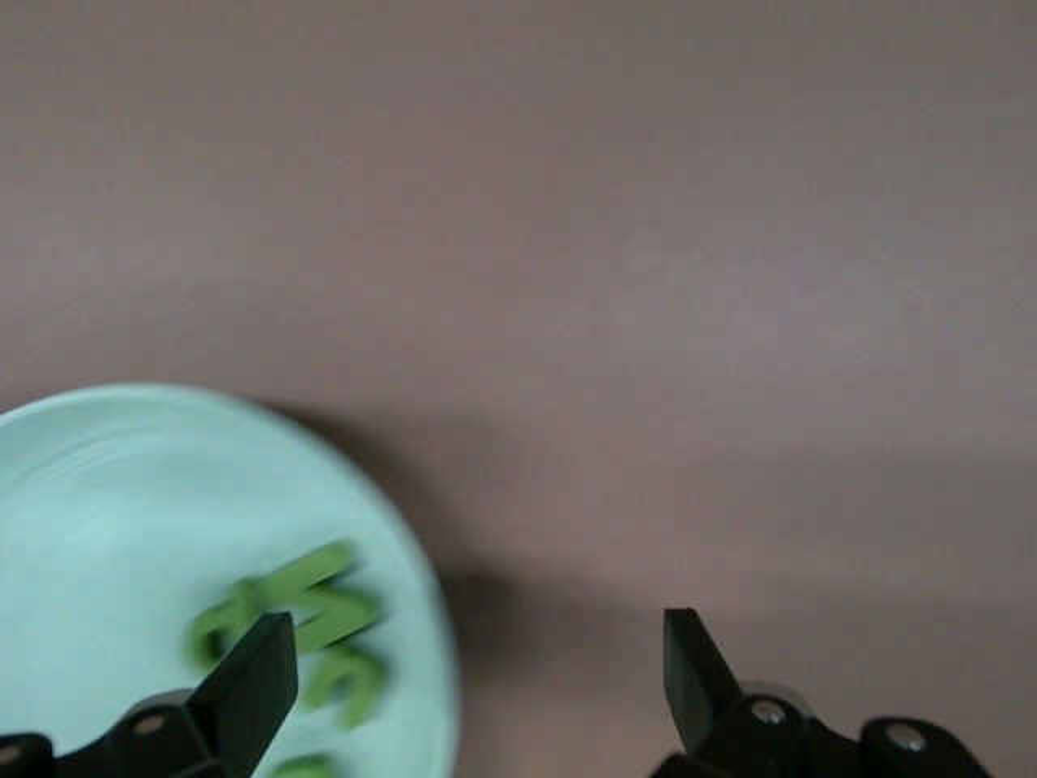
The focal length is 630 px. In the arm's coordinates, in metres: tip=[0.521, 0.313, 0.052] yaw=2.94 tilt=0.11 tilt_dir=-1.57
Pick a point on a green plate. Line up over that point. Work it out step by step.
Green plate: at (149, 495)
Where the gripper would land: (493, 560)
Gap right in the picture: about -0.116 m
Gap up in the picture: about 0.025 m
Picture right, in the arm's axes = (cos(yaw), sin(yaw)) = (cos(2.94), sin(2.94)) = (-0.980, 0.200)
Picture up, in the arm's axes = (-sin(yaw), cos(yaw)) = (-0.200, -0.980)
Move = gap right * picture right + gap up * picture up = -0.116 * (-0.980, 0.200) + 0.025 * (-0.200, -0.980) = (0.109, -0.048) m
New position = tip + move = (0.521, 0.313) + (0.109, -0.048) = (0.630, 0.265) m
Length of the move = sqrt(0.109^2 + (-0.048)^2) = 0.119 m
Lined up already (within 0.02 m)? 0.119 >= 0.02, so no
